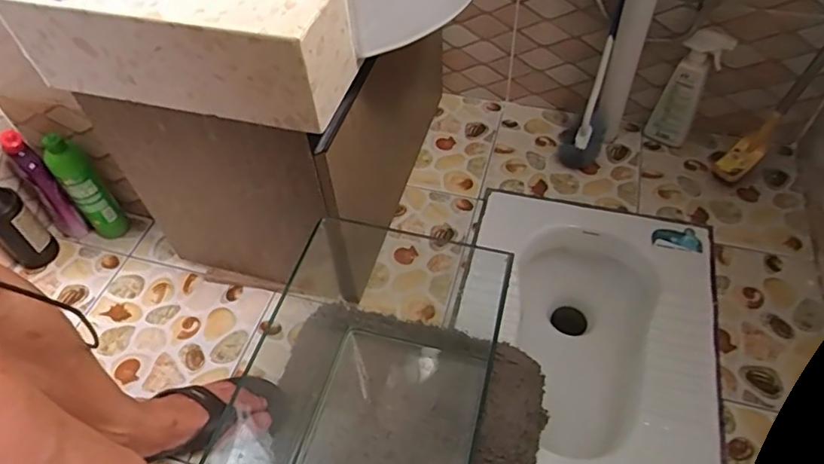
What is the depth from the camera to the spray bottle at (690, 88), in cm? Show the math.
Edges: (717, 30), (657, 141)
Actual size parallel to the image plane ≈ 24.3 cm
Size in pixels = √((717 − 657)² + (141 − 30)²) = 126 px
Focal length ≈ 550 px
Depth = focal length × actual size ÷ size in pixels = 550 × 24.3 ÷ 126 = 106.1 cm
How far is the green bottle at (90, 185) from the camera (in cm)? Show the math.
Edges: (47, 133), (122, 236)
Actual size parallel to the image plane ≈ 22.7 cm
Size in pixels = √((122 − 47)² + (236 − 133)²) = 127 px
Depth = focal length × actual size ÷ size in pixels = 550 × 22.7 ÷ 127 = 98.3 cm
